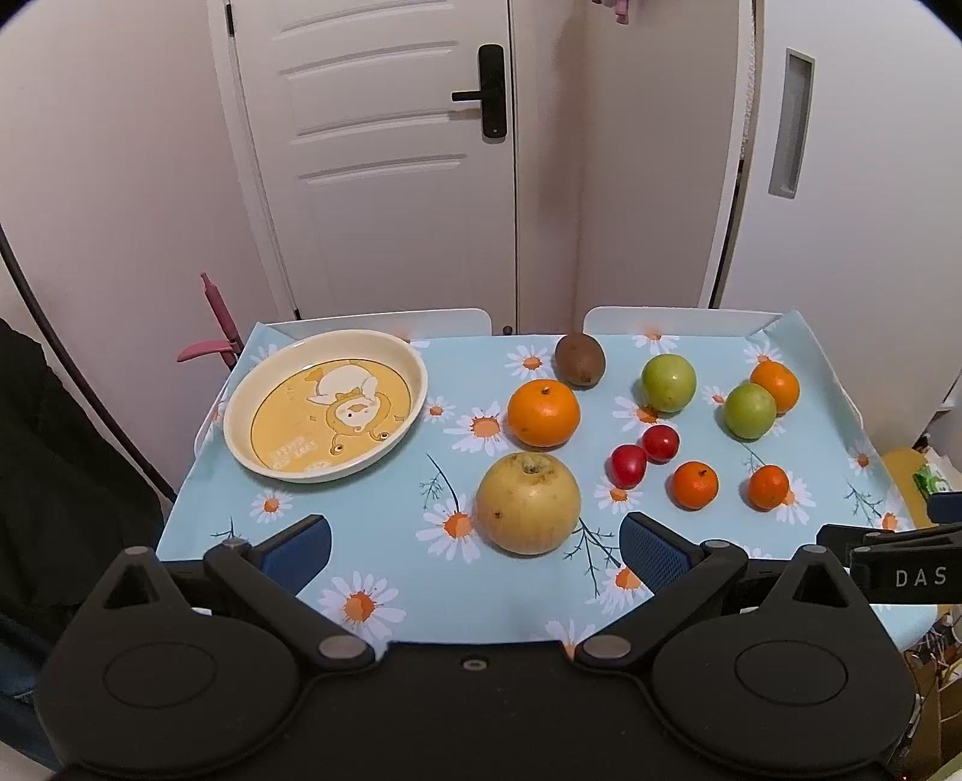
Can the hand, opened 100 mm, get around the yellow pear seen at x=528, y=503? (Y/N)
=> Y
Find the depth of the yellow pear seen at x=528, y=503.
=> 284 mm
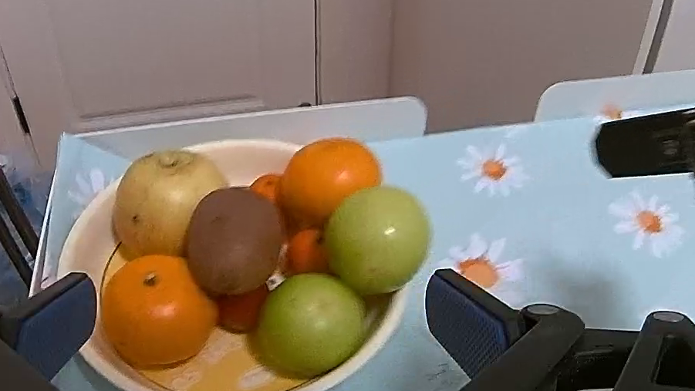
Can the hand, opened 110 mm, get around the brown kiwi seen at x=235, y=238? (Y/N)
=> Y
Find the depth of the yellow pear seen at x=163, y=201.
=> 317 mm
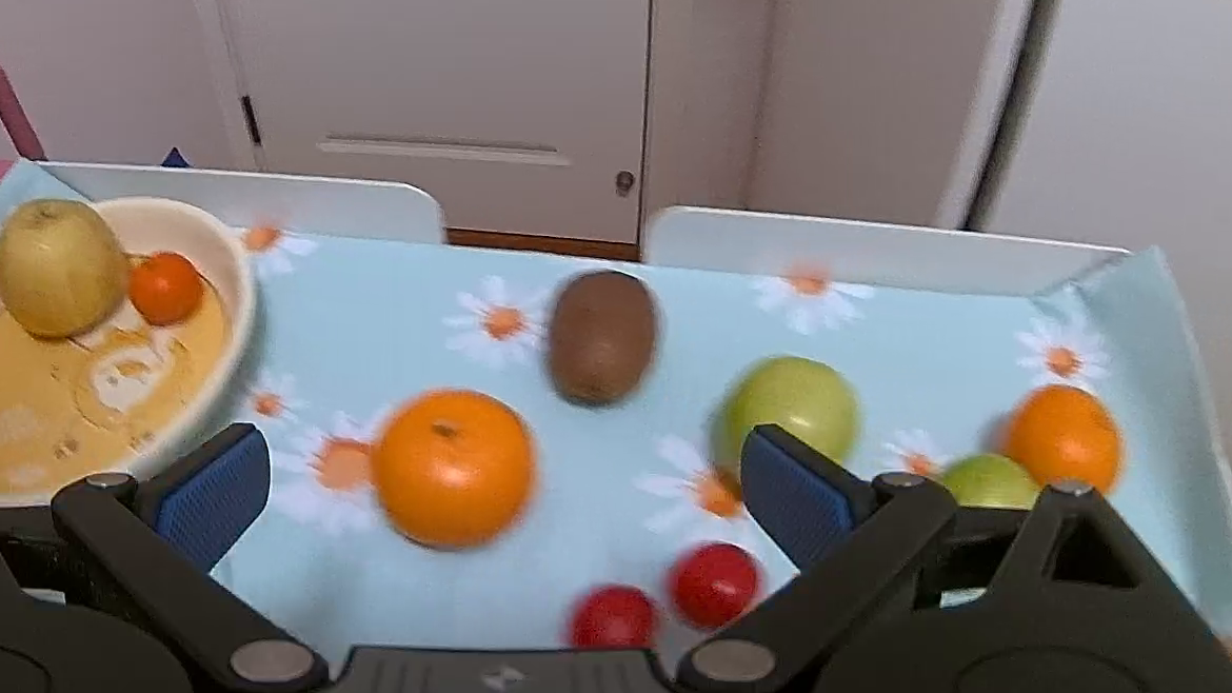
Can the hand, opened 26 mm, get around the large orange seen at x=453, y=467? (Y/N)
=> N
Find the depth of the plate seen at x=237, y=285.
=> 362 mm
